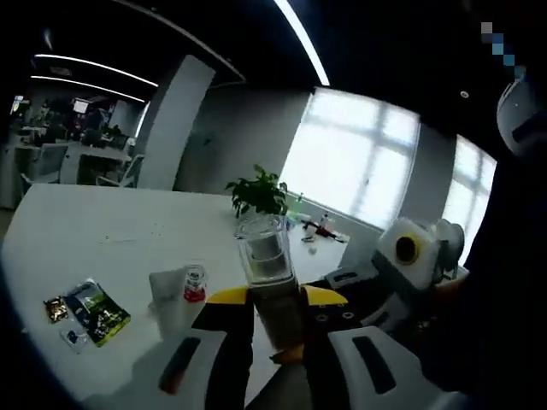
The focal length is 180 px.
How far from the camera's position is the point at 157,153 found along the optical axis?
7.716 feet

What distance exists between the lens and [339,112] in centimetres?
232.3

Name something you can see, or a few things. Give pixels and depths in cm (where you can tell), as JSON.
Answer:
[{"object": "bench", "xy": [102, 231]}, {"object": "green sachet", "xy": [97, 312]}, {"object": "plant", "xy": [257, 193], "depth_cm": 105.5}]

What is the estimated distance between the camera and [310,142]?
252.7 centimetres

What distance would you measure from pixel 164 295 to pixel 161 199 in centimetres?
92.1

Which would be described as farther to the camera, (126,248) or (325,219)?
(325,219)

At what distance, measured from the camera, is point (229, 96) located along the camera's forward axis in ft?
10.324

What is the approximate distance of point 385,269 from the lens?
147 millimetres

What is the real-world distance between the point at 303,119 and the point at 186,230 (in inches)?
97.85

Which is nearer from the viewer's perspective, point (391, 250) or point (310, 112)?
point (391, 250)

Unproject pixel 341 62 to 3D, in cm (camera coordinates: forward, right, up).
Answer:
(186.0, 91.9, 202.2)

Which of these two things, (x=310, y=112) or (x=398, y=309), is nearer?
(x=398, y=309)

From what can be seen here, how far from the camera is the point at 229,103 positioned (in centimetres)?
313.5

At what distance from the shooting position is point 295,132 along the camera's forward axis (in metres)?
2.582

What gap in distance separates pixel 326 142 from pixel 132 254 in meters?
2.552

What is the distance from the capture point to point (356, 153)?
2.233 metres

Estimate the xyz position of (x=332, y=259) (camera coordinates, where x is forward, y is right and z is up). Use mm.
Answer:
(1002, 332, -323)

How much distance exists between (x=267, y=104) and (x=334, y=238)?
98.27 inches
